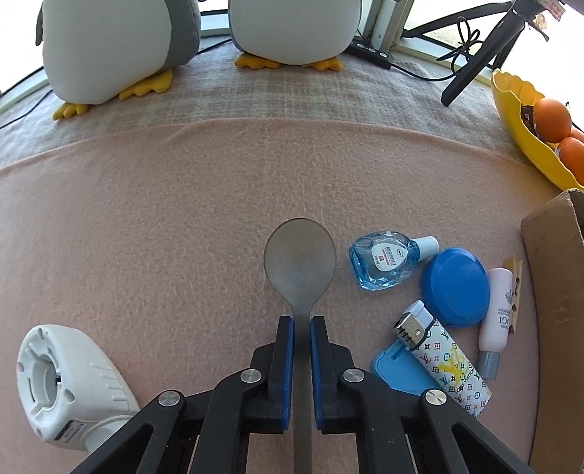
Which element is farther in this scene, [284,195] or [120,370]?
[284,195]

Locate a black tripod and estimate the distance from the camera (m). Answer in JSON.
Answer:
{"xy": [479, 64], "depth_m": 0.181}

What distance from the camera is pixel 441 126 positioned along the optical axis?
0.684ft

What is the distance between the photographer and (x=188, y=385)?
0.11 m

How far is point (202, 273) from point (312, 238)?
0.199ft

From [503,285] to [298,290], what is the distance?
0.422ft

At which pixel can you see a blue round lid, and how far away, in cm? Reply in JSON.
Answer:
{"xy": [456, 286], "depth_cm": 12.7}

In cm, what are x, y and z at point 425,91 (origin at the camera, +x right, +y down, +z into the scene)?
(14.2, -16.0, 23.0)

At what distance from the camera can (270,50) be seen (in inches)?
7.81

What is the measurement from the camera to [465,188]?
0.17 metres

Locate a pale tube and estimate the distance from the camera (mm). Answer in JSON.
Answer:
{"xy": [496, 314], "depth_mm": 119}

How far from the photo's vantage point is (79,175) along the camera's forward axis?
155 millimetres

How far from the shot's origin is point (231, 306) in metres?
0.13

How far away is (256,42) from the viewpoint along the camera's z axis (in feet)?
0.63

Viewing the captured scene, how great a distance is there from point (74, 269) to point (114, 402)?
9.4 cm

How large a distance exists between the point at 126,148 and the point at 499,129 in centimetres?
38.8

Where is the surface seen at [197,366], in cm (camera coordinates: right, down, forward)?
(-4.7, 6.3, 11.4)

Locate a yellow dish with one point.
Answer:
[522,137]

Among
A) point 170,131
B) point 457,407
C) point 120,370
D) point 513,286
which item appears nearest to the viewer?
point 457,407

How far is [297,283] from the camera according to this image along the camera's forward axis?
12.2 cm

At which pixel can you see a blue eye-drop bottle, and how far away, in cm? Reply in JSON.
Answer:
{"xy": [378, 262], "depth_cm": 12.5}

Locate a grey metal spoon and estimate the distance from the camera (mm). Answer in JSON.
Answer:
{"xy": [300, 262], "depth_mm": 124}

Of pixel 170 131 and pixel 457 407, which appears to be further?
pixel 170 131
